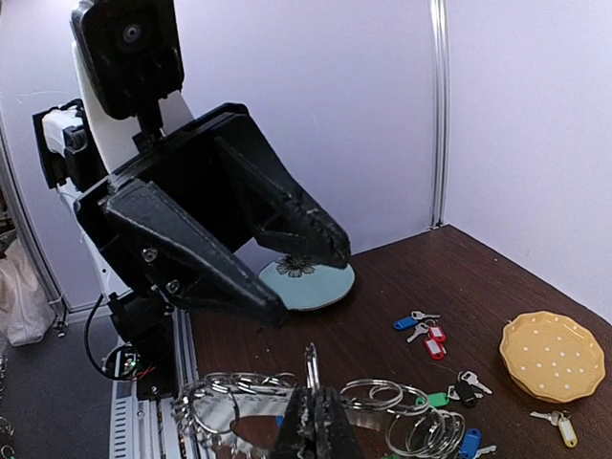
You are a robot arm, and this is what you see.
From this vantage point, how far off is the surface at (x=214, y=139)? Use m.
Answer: Depth: 0.131 m.
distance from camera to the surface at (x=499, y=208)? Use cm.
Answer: 68.4 cm or so.
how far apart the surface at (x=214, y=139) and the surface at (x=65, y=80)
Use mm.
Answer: Looks like 578 mm.
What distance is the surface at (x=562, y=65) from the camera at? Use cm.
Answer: About 43.2 cm.
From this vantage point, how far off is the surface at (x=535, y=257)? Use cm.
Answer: I'd estimate 60.6 cm.
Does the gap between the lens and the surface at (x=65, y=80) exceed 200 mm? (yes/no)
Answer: yes
